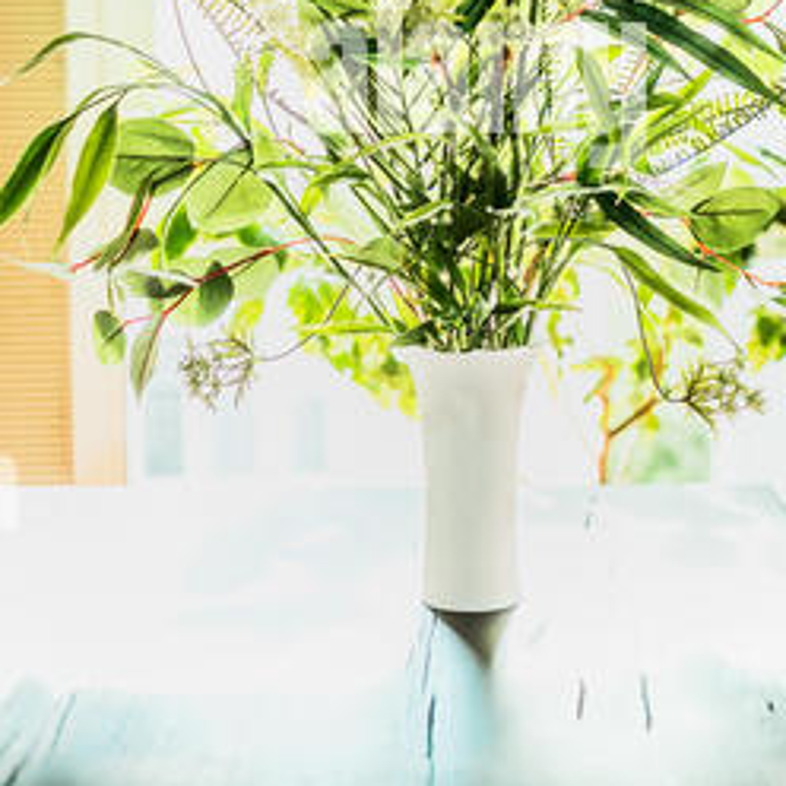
real length of the glossy white vase at (x=470, y=473)? (in meters)
=> 0.23
Is the glossy white vase at (x=470, y=473) small enough across to fit a 0.16 metres opening? Reply YES or NO.
=> YES
How far does the camera sit from the green leaf at (x=679, y=39)? (in meters)
=> 1.74
Does the green leaf at (x=679, y=39) measure less than 0.01 metres from side to side? Reply YES or NO.
=> NO
how long the green leaf at (x=679, y=39) is? (in meters)
=> 0.16
Any idea how far the green leaf at (x=679, y=39) is from the glossy white vase at (x=470, y=473)? (in meters)
=> 0.44
